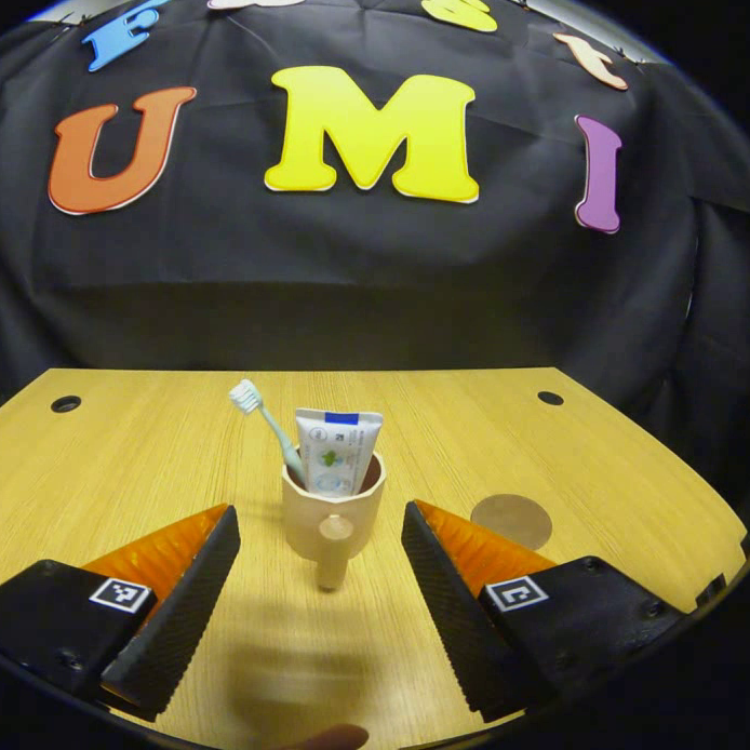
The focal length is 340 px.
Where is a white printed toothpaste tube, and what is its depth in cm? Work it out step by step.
Pixel: (337, 434)
Edges: (300, 451), (371, 456)
Span in pixels = sqrt((371 - 300)**2 + (456 - 451)**2) = 71 px
Actual span ~ 3.8 cm
Depth = focal length * actual span / span in pixels = 340 * 3.8 / 71 = 18.2 cm
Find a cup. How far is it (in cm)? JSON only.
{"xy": [327, 524], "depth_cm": 17.7}
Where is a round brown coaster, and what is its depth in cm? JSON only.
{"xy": [506, 513], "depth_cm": 27.4}
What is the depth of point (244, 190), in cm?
42.8
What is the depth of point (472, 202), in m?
0.438
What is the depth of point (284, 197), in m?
0.436
